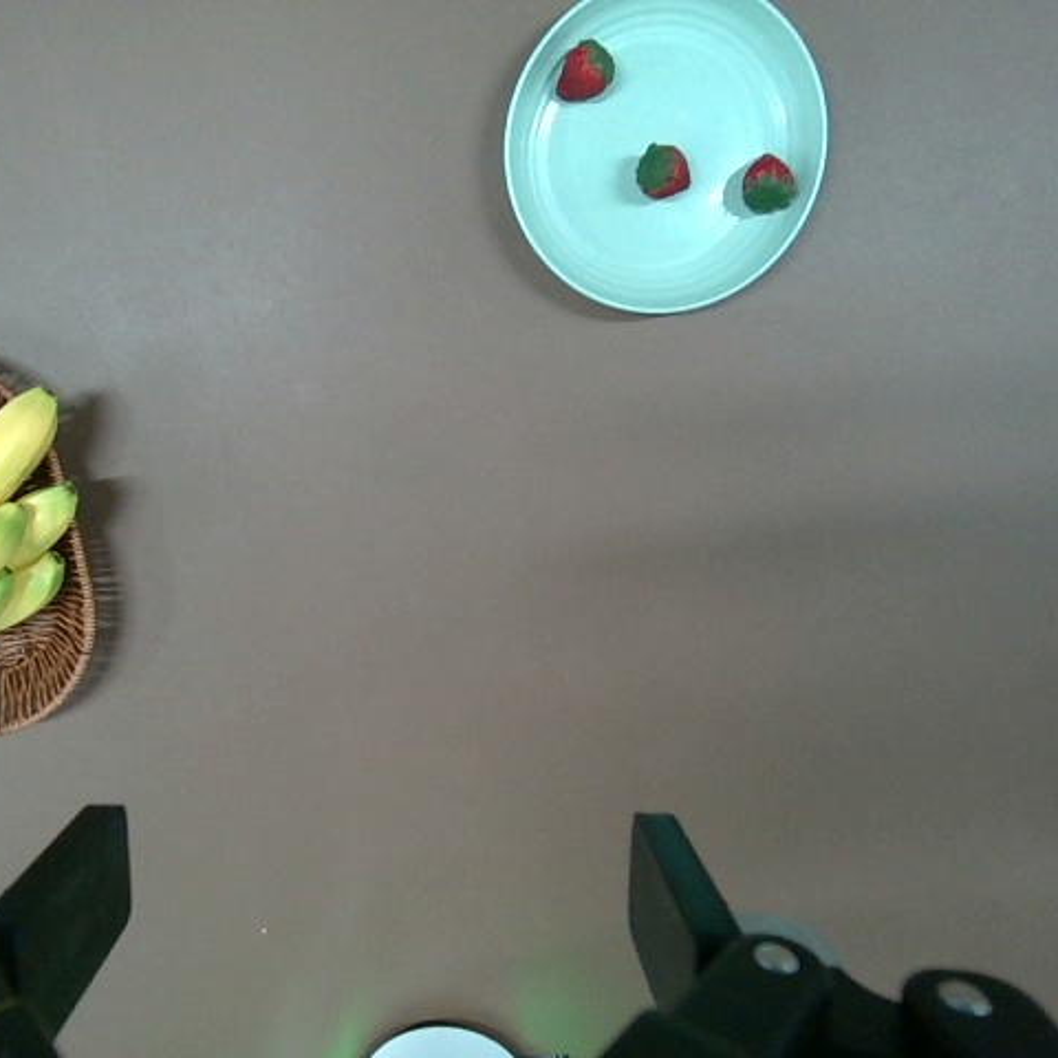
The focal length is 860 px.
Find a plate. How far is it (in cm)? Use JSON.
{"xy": [715, 76], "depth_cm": 53.3}
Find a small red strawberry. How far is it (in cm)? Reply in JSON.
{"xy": [587, 76], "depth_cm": 51.3}
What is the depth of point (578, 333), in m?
0.57
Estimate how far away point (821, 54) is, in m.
0.53
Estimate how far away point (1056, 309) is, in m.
0.56
